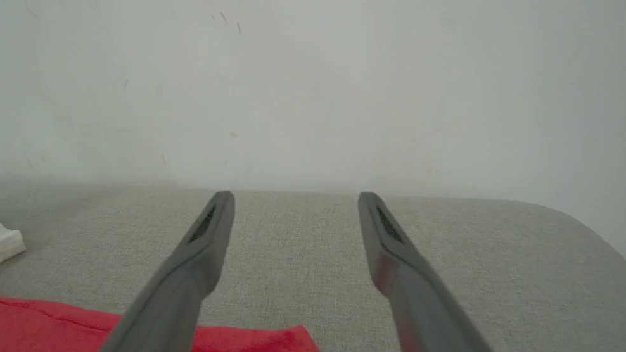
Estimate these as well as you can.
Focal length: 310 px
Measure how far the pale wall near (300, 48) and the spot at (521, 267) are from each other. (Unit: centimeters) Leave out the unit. 34.7
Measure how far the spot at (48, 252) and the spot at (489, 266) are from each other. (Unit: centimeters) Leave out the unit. 39.2
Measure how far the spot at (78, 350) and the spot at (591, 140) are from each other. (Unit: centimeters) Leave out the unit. 64.5
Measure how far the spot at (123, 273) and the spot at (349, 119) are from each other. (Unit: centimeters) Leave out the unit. 34.3
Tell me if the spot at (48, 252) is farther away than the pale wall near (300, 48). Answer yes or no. no
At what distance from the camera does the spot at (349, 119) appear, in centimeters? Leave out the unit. 46.6
